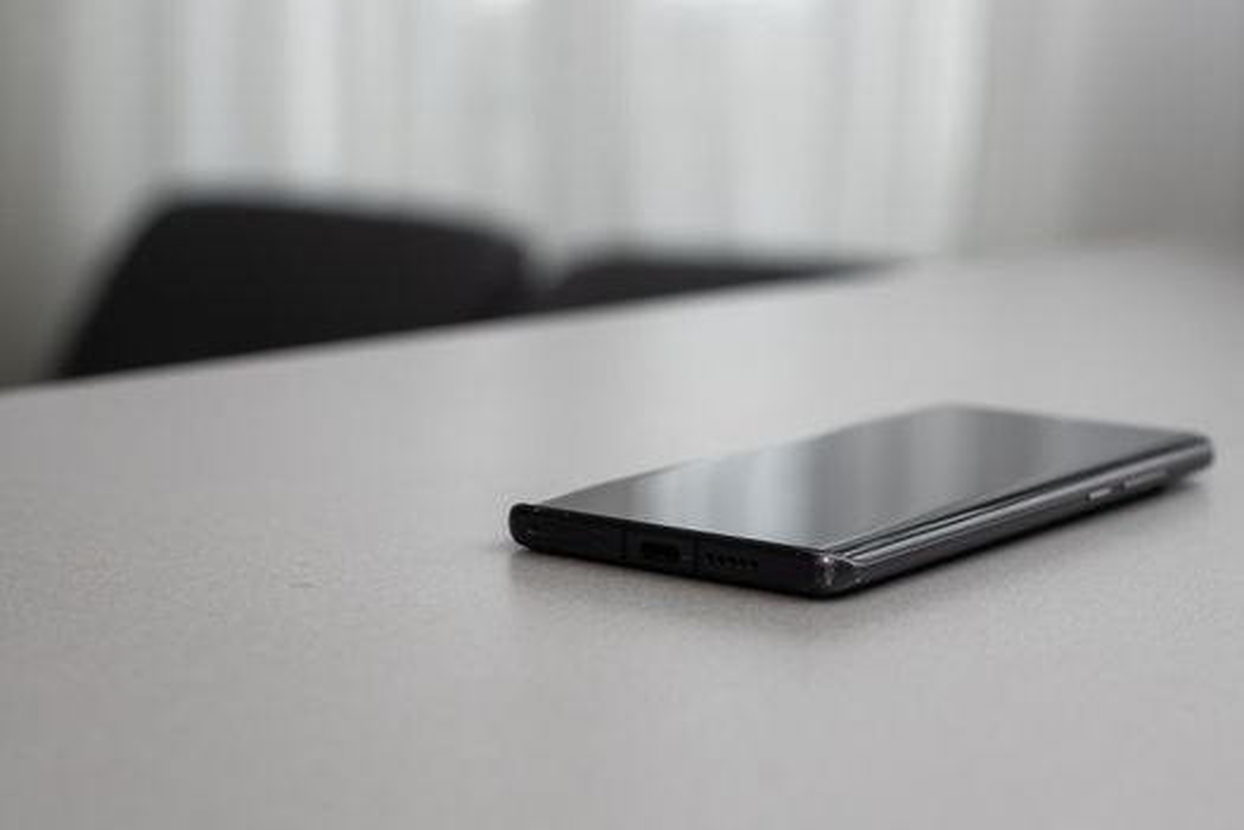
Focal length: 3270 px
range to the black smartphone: 64.1 centimeters
